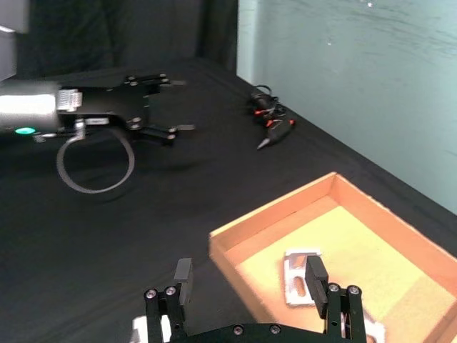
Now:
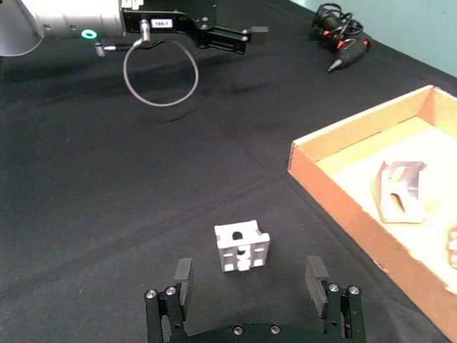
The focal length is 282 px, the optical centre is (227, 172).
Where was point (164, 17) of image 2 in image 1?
[99, 116]
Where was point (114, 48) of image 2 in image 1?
[52, 135]
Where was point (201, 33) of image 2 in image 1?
[132, 131]
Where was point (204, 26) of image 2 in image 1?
[135, 127]
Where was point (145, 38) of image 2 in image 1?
[80, 137]
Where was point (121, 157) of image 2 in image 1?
[51, 244]
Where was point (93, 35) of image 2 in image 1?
[29, 131]
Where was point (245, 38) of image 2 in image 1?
[172, 136]
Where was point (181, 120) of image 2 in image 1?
[117, 201]
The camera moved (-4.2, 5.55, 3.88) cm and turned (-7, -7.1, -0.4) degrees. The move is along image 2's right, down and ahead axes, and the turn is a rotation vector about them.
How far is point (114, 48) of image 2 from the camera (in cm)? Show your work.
Match in image 1: (52, 135)
Lens distortion: small
Without the rotation = (52, 135) rotated by (7, 7.1, 0.4) degrees = (94, 102)
Shift in y = 102 - 48 = 54 px
Pixels from centre = 102 - 172 = -70 px
Depth = (focal length * move down - pixels from centre * move ahead) / shift = (282 * 5.55 - (-70) * 3.88) / 54 = (1565.1 - (-271.6)) / 54 = 1836.7 / 54 = 34.0 cm
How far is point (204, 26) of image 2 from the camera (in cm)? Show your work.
Match in image 1: (135, 127)
Lens distortion: small
Without the rotation = (135, 127) rotated by (7, 7.1, 0.4) degrees = (171, 92)
Shift in y = 92 - 26 = 66 px
Pixels from centre = 92 - 172 = -80 px
Depth = (focal length * move down - pixels from centre * move ahead) / shift = (282 * 5.55 - (-80) * 3.88) / 66 = (1565.1 - (-310.4)) / 66 = 1875.5 / 66 = 28.4 cm
